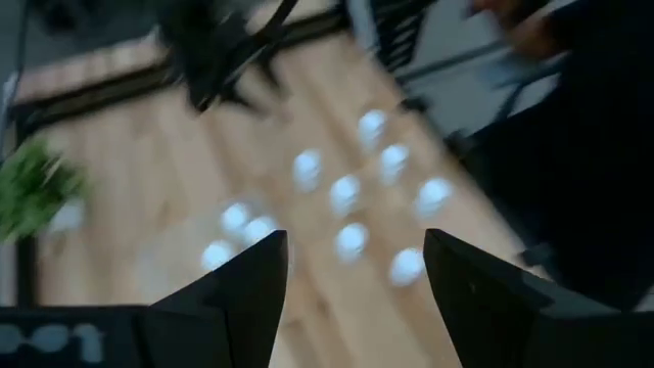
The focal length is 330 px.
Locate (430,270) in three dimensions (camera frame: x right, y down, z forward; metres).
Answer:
(0.030, 0.025, 0.100)

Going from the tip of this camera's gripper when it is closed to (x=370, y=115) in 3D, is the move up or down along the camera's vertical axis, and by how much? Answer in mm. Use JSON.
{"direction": "up", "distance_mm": 149}

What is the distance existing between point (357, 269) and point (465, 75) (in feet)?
5.912

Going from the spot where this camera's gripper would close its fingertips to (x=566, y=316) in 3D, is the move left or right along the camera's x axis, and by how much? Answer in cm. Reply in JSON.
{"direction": "right", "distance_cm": 2.9}

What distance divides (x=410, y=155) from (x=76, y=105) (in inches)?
27.69

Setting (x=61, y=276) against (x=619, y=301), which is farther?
(x=619, y=301)

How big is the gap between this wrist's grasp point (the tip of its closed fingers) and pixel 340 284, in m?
0.426

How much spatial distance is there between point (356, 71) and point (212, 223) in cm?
45.9

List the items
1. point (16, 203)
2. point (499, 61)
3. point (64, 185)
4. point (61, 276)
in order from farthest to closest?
point (499, 61) → point (61, 276) → point (64, 185) → point (16, 203)

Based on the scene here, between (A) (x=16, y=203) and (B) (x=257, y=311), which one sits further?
(A) (x=16, y=203)

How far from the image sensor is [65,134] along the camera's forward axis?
0.673 meters

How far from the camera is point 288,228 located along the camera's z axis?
563 mm

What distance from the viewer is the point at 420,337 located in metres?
0.474

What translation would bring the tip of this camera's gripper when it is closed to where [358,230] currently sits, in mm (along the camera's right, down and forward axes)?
(32, 44, 374)

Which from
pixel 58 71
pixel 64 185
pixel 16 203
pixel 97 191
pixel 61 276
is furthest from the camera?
pixel 58 71

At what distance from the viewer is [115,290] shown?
0.513 meters

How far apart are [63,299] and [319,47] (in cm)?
70.4

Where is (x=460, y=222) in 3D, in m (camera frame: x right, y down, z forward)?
(0.223, 0.060, 0.564)

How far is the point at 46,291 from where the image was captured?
514 mm

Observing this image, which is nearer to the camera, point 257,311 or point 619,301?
point 257,311

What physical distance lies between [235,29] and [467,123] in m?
1.586

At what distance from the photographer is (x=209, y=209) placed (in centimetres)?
58.3

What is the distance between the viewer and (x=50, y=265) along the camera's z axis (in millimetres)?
536

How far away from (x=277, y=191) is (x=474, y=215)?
34.9 cm

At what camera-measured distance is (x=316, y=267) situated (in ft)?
1.734

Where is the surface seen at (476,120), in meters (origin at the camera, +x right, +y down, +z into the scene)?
(0.792, -0.362, 1.775)

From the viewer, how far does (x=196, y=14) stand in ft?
1.468
